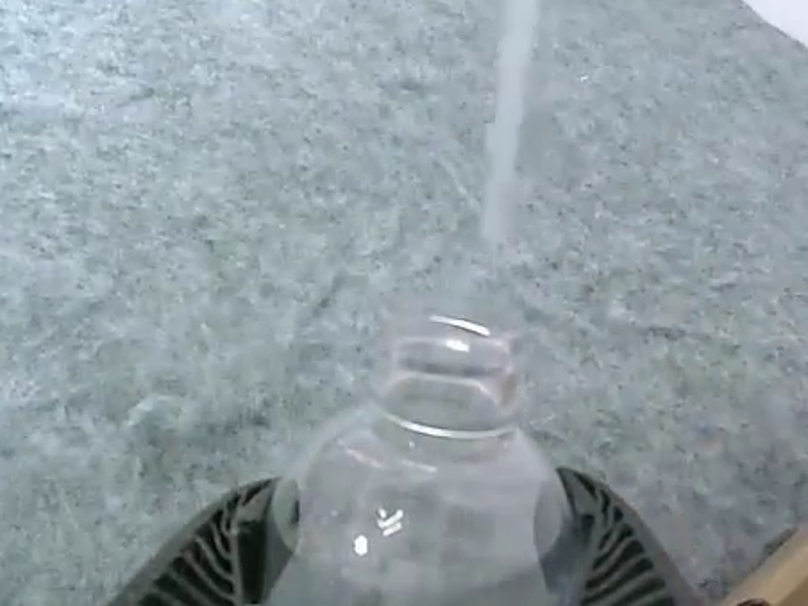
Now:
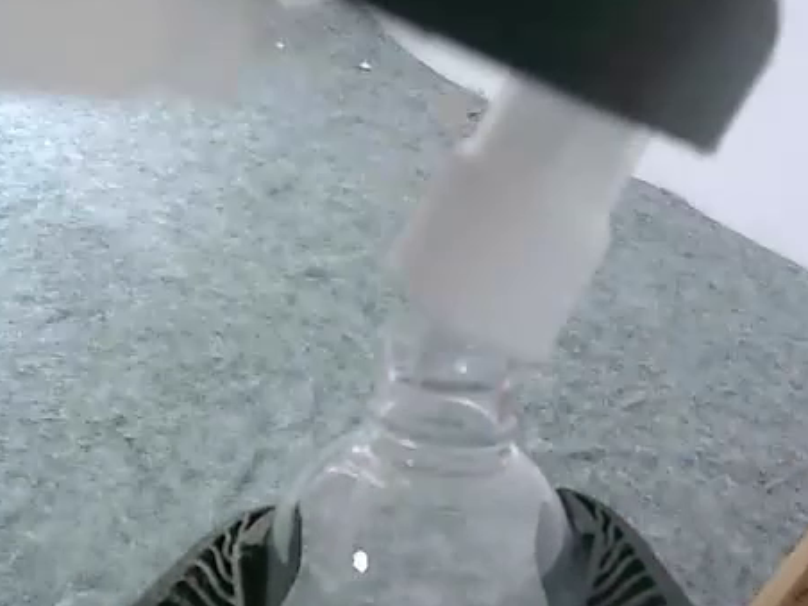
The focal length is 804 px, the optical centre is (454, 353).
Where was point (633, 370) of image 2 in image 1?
[729, 249]
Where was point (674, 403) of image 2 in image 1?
[766, 291]
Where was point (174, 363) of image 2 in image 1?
[259, 166]
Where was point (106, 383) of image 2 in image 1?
[189, 177]
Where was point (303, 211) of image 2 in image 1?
[405, 10]
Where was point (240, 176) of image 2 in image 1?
out of view
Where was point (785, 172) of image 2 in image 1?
out of view
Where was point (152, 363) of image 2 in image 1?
[237, 163]
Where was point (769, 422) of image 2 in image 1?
out of view
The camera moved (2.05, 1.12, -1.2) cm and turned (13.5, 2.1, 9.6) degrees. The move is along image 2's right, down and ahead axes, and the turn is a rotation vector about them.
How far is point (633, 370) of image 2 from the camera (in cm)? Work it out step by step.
Same point in image 1: (729, 249)
Lens distortion: small
Without the rotation = (729, 249) rotated by (-13.5, -2.1, -9.6) degrees = (689, 397)
Disparity in x = 689 − 633 = 56 px
Pixels from centre = 689 − 454 = 235 px
Depth = (focal length × move right − pixels from centre × move ahead) / disparity = (804 × 2.05 − 235 × (-1.2)) / 56 = (1648.2 − (-282)) / 56 = 1930.2 / 56 = 34.5 cm
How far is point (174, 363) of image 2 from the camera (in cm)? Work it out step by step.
Same point in image 1: (259, 166)
Lens distortion: small
Without the rotation = (259, 166) rotated by (-13.5, -2.1, -9.6) degrees = (220, 394)
Disparity in x = 220 − 174 = 46 px
Pixels from centre = 220 − 454 = -234 px
Depth = (focal length × move right − pixels from centre × move ahead) / disparity = (804 × 2.05 − (-234) × (-1.2)) / 46 = (1648.2 − 280.8) / 46 = 1367.4 / 46 = 29.7 cm
